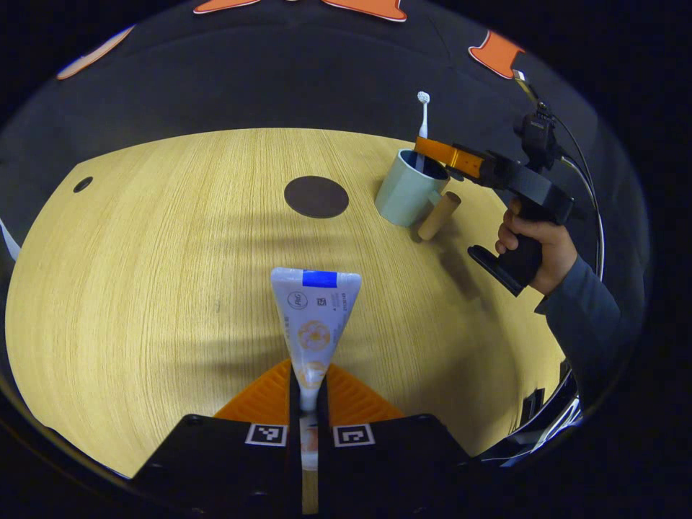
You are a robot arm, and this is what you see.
Measure the surface at (238, 236) to the surface at (186, 297), straight line. Measure in cm. 11.6
Estimate the camera's range to the surface at (460, 115). Measure in cm. 53.8
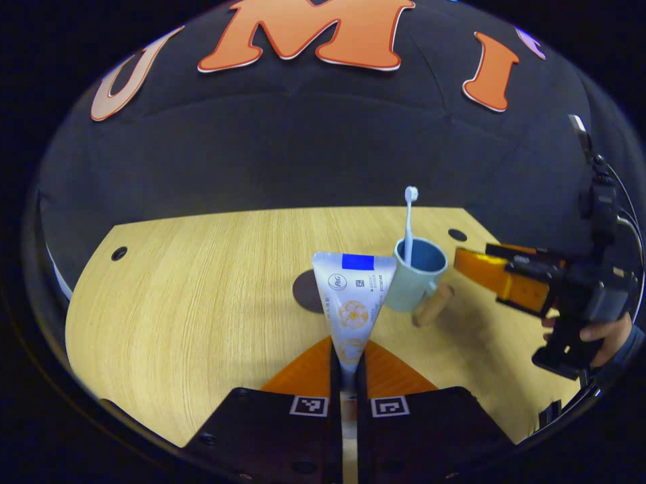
Measure the surface at (300, 279) to the surface at (267, 197), straight line. Measure in cm. 25.1
Estimate the camera's range to the surface at (507, 361). Measure in cm. 21.5
